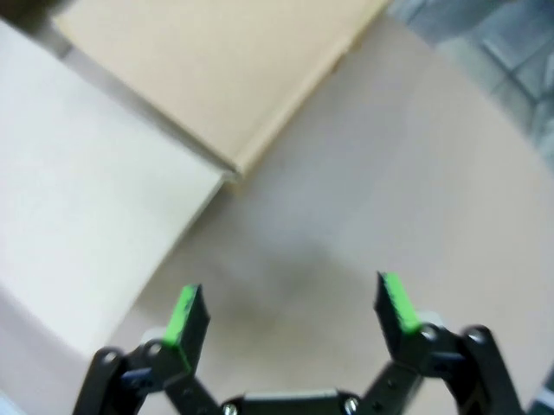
(1) is the spot at (421, 203) nearer to camera compared to the spot at (94, 367)
Reply YES or NO.
Solution: NO
(2) Depth of the spot at (289, 76) from the viewer? [inches]
Solution: approx. 5.9 inches
(3) I need to know: is the spot at (271, 332) over 23 inches from the camera? Reply YES or NO.
Solution: NO
(4) What's the distance from my viewpoint to the spot at (407, 76)? [inches]
Solution: approx. 10.7 inches
(5) Give me the range from the camera to the spot at (216, 229). [inches]
Solution: approx. 9.7 inches
(6) Distance of the spot at (521, 175) from the lens? [inches]
Solution: approx. 11.1 inches
(7) Distance from the spot at (407, 76) to the spot at (521, 175)? [inches]
Solution: approx. 7.0 inches
